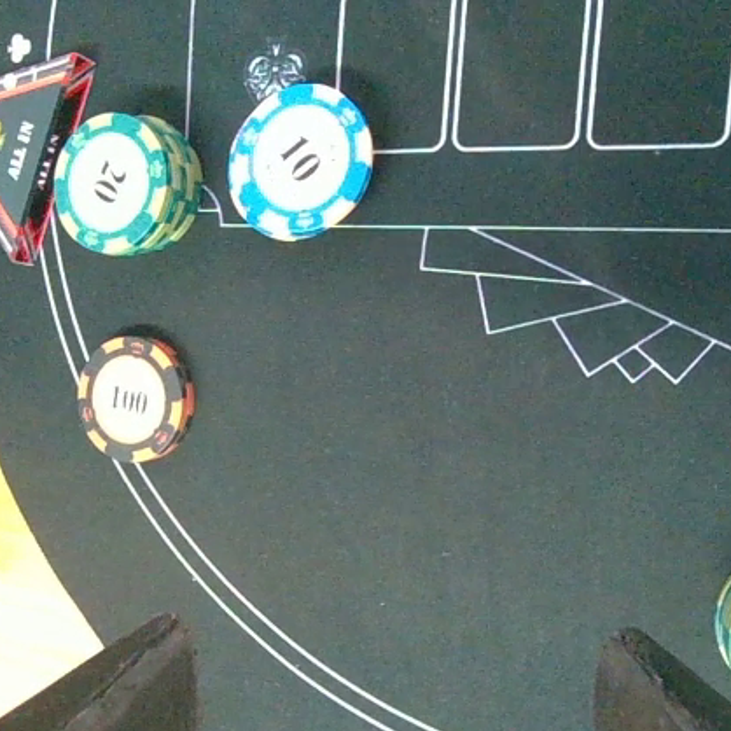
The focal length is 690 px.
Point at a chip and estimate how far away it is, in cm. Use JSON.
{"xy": [301, 153], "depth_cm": 18.5}
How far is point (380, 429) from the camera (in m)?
0.197
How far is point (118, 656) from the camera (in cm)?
8.1
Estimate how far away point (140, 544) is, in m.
0.226
